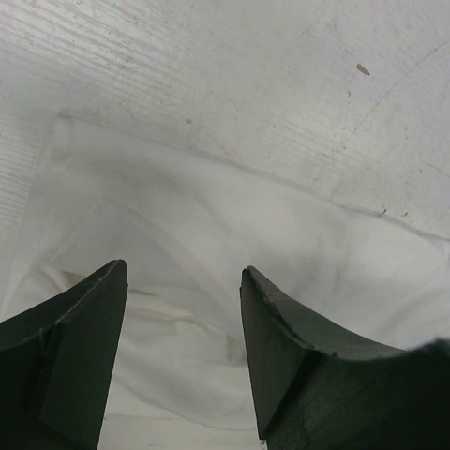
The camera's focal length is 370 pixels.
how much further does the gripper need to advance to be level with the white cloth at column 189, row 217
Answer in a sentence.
Ignoring sideways offset, the white cloth at column 189, row 217 is ahead of the fingertips along the gripper's axis by 3.1in.
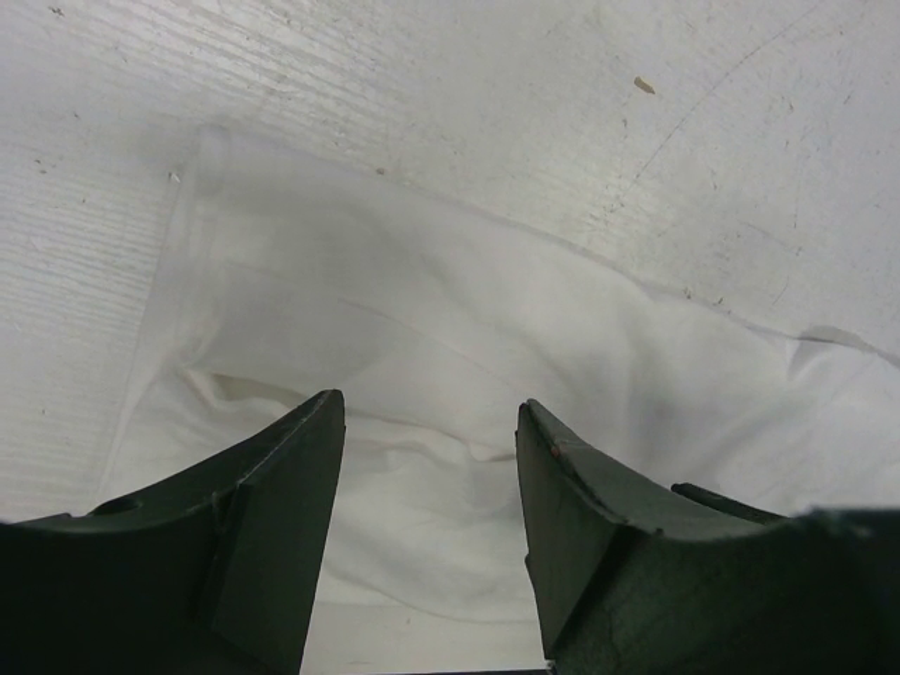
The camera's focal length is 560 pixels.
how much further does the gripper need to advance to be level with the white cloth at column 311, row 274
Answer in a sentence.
Ignoring sideways offset, the white cloth at column 311, row 274 is ahead of the fingertips along the gripper's axis by 3.2in.
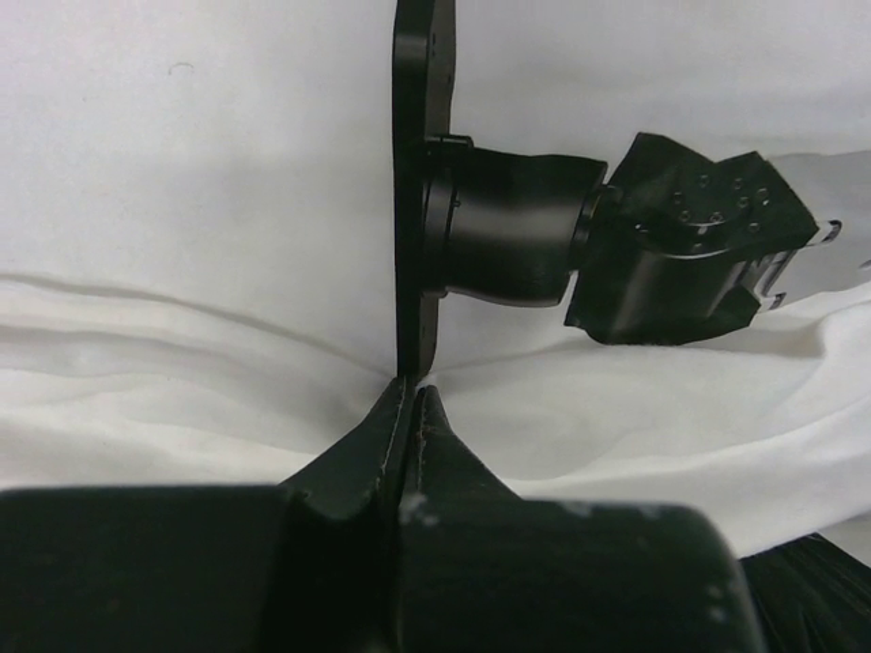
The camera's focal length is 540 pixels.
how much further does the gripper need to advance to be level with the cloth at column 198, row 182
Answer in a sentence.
Ignoring sideways offset, the cloth at column 198, row 182 is ahead of the fingertips along the gripper's axis by 0.5in.
